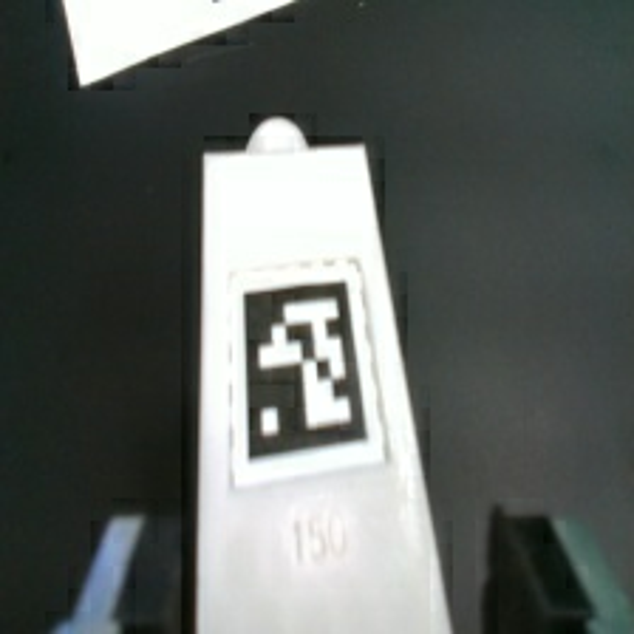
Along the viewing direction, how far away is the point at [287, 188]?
3.7 in
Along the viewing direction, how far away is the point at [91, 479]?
4.1 in
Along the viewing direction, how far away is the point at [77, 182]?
5.5 in
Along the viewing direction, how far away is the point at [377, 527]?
2.6 in
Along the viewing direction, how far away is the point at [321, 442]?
2.8 in
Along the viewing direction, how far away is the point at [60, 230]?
5.2 in
